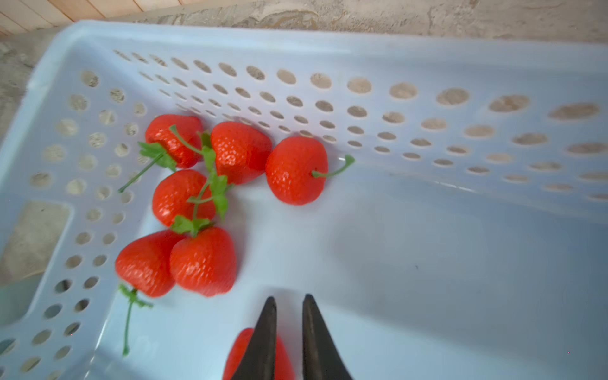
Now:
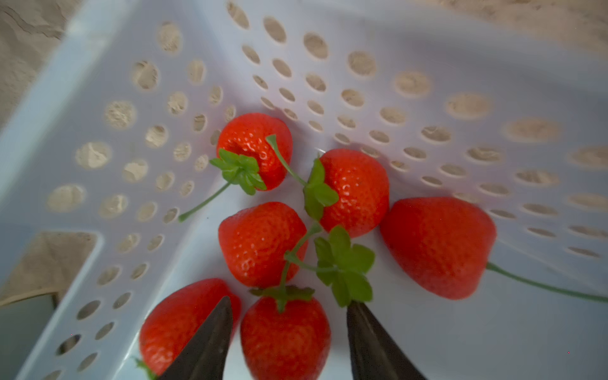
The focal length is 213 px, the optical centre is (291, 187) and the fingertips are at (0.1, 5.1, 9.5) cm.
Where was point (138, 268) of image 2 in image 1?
[107, 235]
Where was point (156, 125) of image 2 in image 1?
[96, 132]
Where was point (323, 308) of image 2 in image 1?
[225, 231]
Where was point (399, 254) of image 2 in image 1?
[270, 184]
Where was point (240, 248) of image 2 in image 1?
[161, 203]
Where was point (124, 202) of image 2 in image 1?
[84, 185]
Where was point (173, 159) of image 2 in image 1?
[116, 155]
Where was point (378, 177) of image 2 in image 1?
[246, 135]
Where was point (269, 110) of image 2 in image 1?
[184, 111]
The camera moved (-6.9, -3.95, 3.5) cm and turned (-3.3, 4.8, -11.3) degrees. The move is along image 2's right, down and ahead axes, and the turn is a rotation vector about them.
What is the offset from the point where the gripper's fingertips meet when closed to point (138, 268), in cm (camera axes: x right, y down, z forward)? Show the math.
Match in image 1: (107, 235)
Lens distortion: small
Corrected for the turn = (107, 235) rotated by (3.3, -4.8, 11.3) degrees = (70, 184)
Parallax in y = 184 − 268 = -84 px
Pixels from centre = 184 − 187 = -3 px
Depth = (focal length × move down − pixels from centre × move ahead) / parallax = (213 × (-3.95) − (-3) × 3.5) / (-84) = (-841.35 − (-10.5)) / (-84) = -830.85 / (-84) = 9.9 cm
Right of the camera ≈ -7.1 cm
Down from the camera ≈ 3.5 cm
Offset = (right, down, depth) − fingertips = (-7.1, 3.5, 9.9) − (0.1, 5.1, 9.5) = (-7.2, -1.6, 0.4) cm
Between the fingers? no
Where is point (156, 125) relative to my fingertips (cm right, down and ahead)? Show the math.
Match in image 1: (96, 132)
Lens distortion: small
Corrected for the turn = (96, 132) rotated by (3.3, -4.8, 11.3) degrees = (73, 70)
Parallax in x = 73 − 156 = -83 px
Pixels from centre = 73 − 291 = -218 px
Depth = (focal length × move right − pixels from centre × move ahead) / parallax = (213 × (-6.9) − (-218) × 3.5) / (-83) = (-1469.7 − (-763)) / (-83) = -706.7 / (-83) = 8.5 cm
Right of the camera ≈ -5.4 cm
Down from the camera ≈ -2.3 cm
Offset = (right, down, depth) − fingertips = (-5.4, -2.3, 8.5) − (0.1, 5.1, 9.5) = (-5.5, -7.4, -1.0) cm
Between the fingers? no
